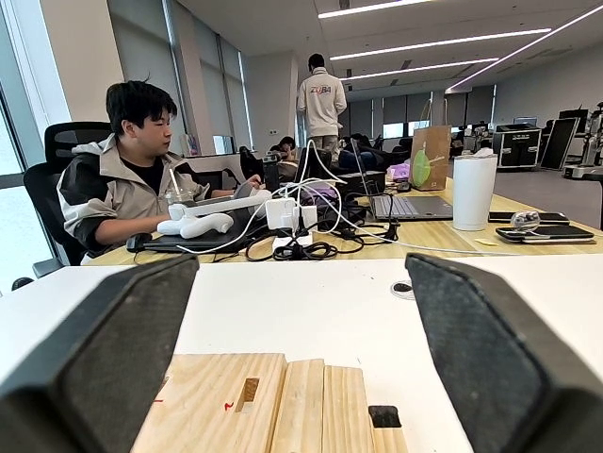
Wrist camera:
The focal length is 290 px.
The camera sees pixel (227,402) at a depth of 23.5 cm.
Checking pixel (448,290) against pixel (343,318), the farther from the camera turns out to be pixel (343,318).
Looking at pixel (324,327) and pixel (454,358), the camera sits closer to pixel (454,358).
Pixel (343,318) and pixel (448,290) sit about 31.6 cm from each other.
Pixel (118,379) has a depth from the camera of 6.2 cm.
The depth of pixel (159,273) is 7.8 cm.
